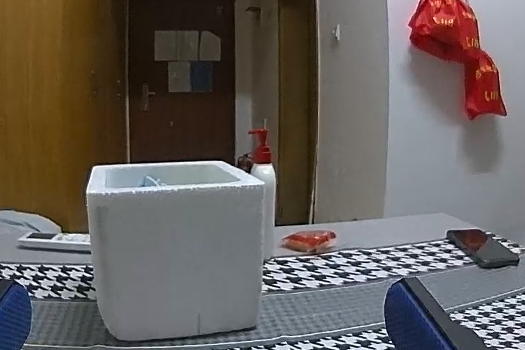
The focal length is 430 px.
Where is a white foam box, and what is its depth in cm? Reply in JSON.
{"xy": [174, 251], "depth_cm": 40.9}
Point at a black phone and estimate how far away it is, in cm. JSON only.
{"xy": [487, 251], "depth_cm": 58.0}
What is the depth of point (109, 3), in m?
2.811
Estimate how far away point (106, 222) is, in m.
0.390
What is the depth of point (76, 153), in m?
1.873
